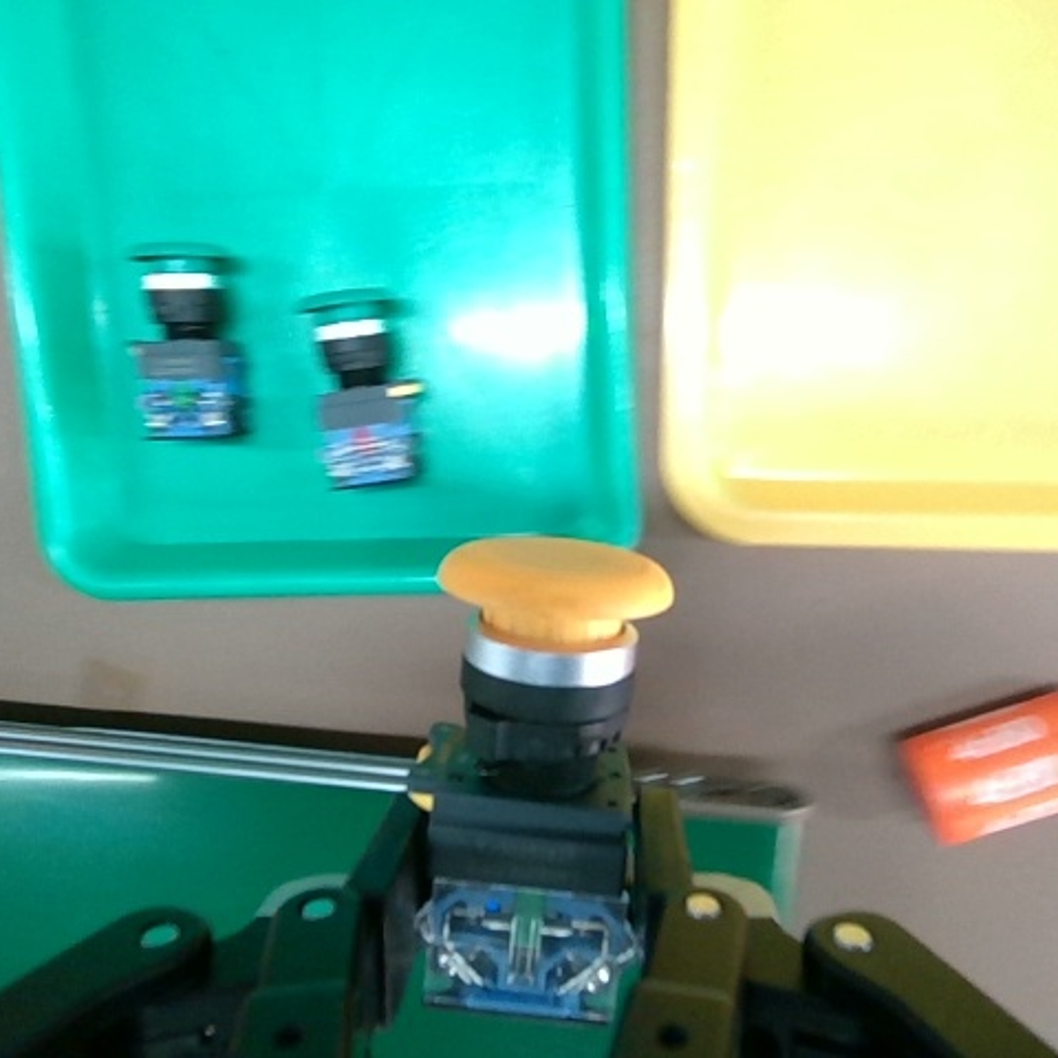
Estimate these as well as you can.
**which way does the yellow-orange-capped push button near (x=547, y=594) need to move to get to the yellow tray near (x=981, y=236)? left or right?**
Right.

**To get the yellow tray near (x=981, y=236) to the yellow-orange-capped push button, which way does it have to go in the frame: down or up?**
Down.

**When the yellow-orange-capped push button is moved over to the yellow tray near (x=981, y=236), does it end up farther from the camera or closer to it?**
Farther.

